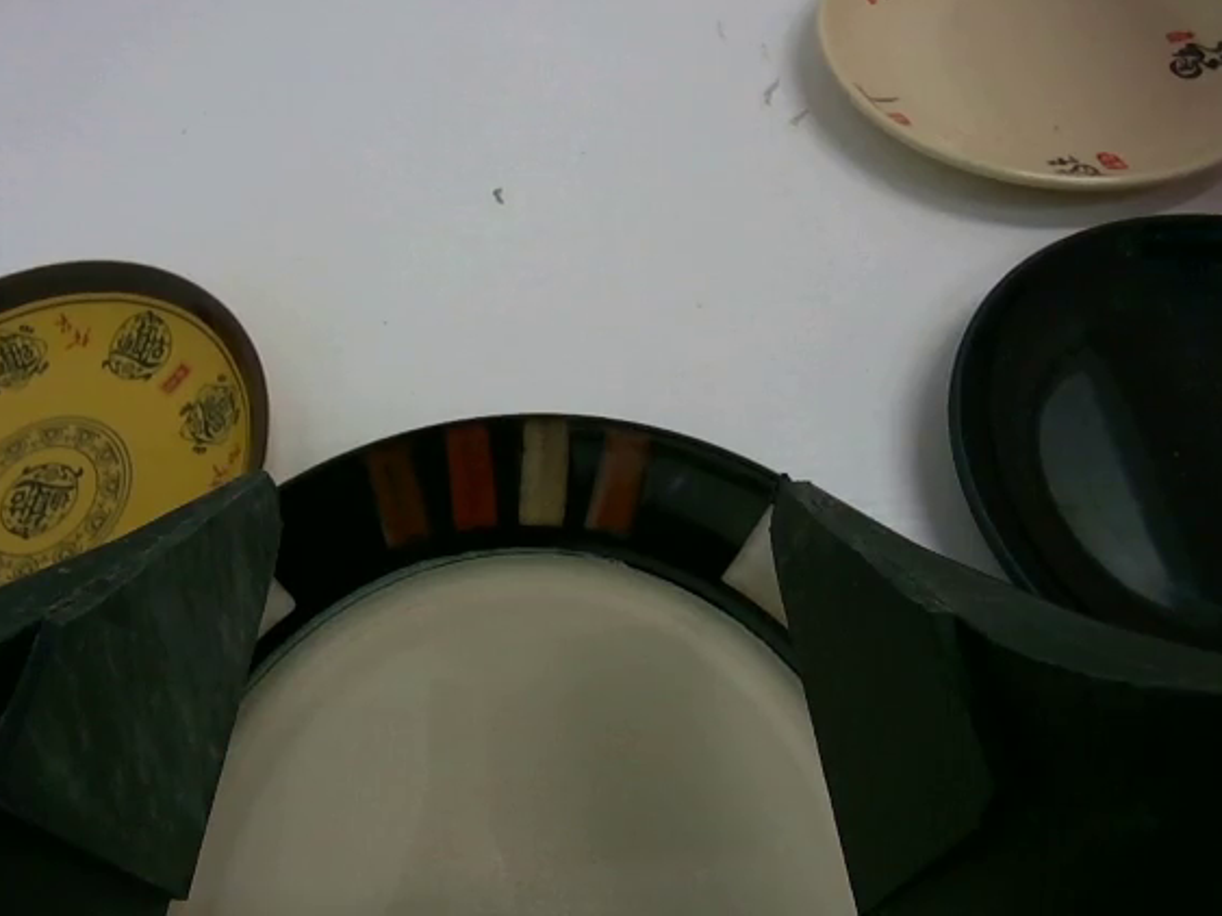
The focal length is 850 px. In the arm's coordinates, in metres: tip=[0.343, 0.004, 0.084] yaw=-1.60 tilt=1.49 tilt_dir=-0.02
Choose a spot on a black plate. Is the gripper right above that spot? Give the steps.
Black plate: pixel (1101, 367)
Where the gripper would land: (568, 648)
Gap right in the image: about 0.148 m
Gap up in the image: about 0.066 m
Image right, in the arm's axes = (cos(yaw), sin(yaw)) = (cos(-1.60), sin(-1.60)) = (-0.029, -1.000)
Image up, in the arm's axes = (-sin(yaw), cos(yaw)) = (1.000, -0.029)
Move = gap right * image right + gap up * image up = 0.148 * (-0.029, -1.000) + 0.066 * (1.000, -0.029) = (0.062, -0.150) m
Goal = tip + move = (0.343, 0.004) + (0.062, -0.150) = (0.405, -0.146) m
Length of the move = sqrt(0.062^2 + (-0.150)^2) = 0.162 m
Lined up (within 0.02 m)? 0.162 >= 0.02, so no
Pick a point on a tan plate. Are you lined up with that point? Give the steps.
Tan plate: pixel (1038, 42)
Where the gripper would land: (568, 648)
Gap right in the image: about 0.175 m
Gap up in the image: about 0.205 m
Image right, in the arm's axes = (cos(yaw), sin(yaw)) = (cos(-1.60), sin(-1.60)) = (-0.029, -1.000)
Image up, in the arm's axes = (-sin(yaw), cos(yaw)) = (1.000, -0.029)
Move = gap right * image right + gap up * image up = 0.175 * (-0.029, -1.000) + 0.205 * (1.000, -0.029) = (0.200, -0.181) m
Goal = tip + move = (0.343, 0.004) + (0.200, -0.181) = (0.543, -0.177) m
Length of the move = sqrt(0.200^2 + (-0.181)^2) = 0.270 m
Lined up (within 0.02 m)? 0.270 >= 0.02, so no
